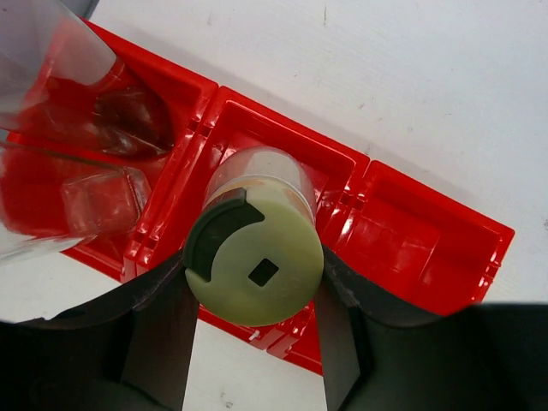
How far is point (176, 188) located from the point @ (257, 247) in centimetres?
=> Straight line: 14.4 cm.
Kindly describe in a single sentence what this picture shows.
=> A black gripper holds a small container with a pale round top above a row of red bins on a white surface, with clear containers at the left.
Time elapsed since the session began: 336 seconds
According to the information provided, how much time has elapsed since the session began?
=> 336 seconds
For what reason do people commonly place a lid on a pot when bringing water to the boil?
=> A lid traps heat and steam, so the water boils more quickly.
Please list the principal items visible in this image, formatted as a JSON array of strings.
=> ["red bins", "container with a pale round lid", "clear plastic containers", "black gripper fingers", "white surface"]
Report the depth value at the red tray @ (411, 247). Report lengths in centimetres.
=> About 31.4 cm.
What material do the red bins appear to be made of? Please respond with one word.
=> Plastic
